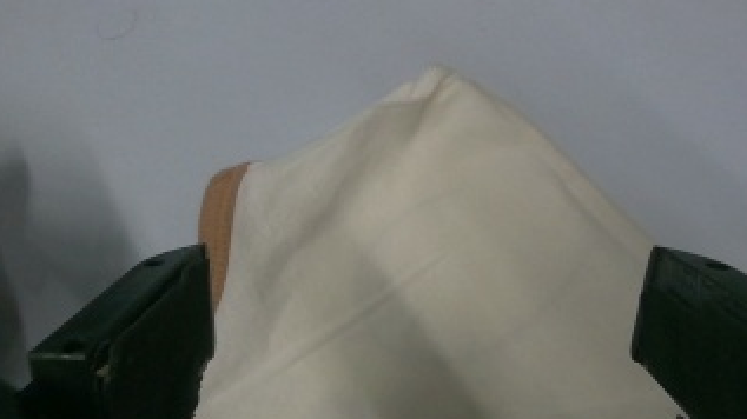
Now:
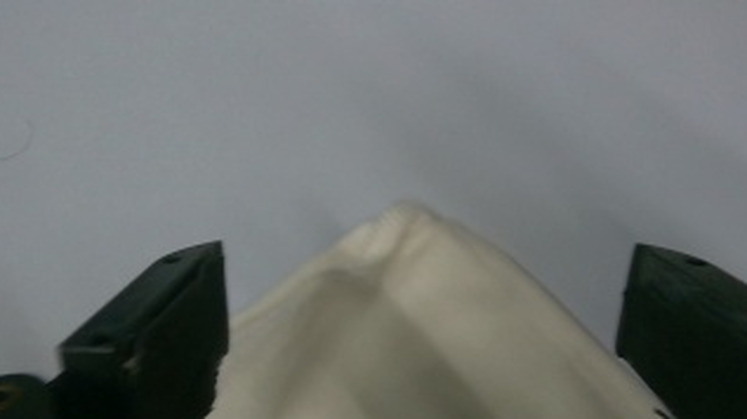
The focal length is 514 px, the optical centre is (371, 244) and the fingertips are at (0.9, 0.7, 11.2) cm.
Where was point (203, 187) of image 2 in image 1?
[272, 55]
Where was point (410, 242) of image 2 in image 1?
[442, 93]
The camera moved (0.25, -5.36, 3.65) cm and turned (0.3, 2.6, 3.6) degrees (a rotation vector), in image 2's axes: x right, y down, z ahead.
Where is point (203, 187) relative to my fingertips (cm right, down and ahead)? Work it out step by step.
Same point in image 1: (272, 55)
Lens distortion: small
Corrected for the turn = (272, 55) rotated by (-0.3, -2.6, -3.6) degrees = (236, 63)
Disparity in y = 63 - 187 = -124 px
Pixels from centre = 63 - 244 = -181 px
Depth = (focal length * move down - pixels from centre * move ahead) / disparity = (514 * (-5.36) - (-181) * 3.65) / (-124) = (-2755.04 - (-660.65)) / (-124) = -2094.39 / (-124) = 16.9 cm
Right of the camera = (x - centre x) * depth / focal length = (203 - 371) * 16.9 / 514 = -5.5 cm
Down from the camera = (y - centre y) * depth / focal length = (187 - 244) * 16.9 / 514 = -1.9 cm
Offset = (right, down, depth) - fingertips = (-5.5, -1.9, 16.9) - (0.9, 0.7, 11.2) = (-6.4, -2.6, 5.7) cm
Would the fingertips close on that exact spot? no
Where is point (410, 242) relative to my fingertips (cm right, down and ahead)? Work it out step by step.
Same point in image 1: (442, 93)
Lens distortion: small
Corrected for the turn = (442, 93) rotated by (-0.3, -2.6, -3.6) degrees = (409, 93)
Disparity in y = 93 - 242 = -149 px
Pixels from centre = 93 - 244 = -151 px
Depth = (focal length * move down - pixels from centre * move ahead) / disparity = (514 * (-5.36) - (-151) * 3.65) / (-149) = (-2755.04 - (-551.15)) / (-149) = -2203.89 / (-149) = 14.8 cm
Right of the camera = (x - centre x) * depth / focal length = (410 - 371) * 14.8 / 514 = 1.1 cm
Down from the camera = (y - centre y) * depth / focal length = (242 - 244) * 14.8 / 514 = -0.1 cm
Offset = (right, down, depth) - fingertips = (1.1, -0.1, 14.8) - (0.9, 0.7, 11.2) = (0.2, -0.8, 3.6) cm
Would the fingertips close on that exact spot? no
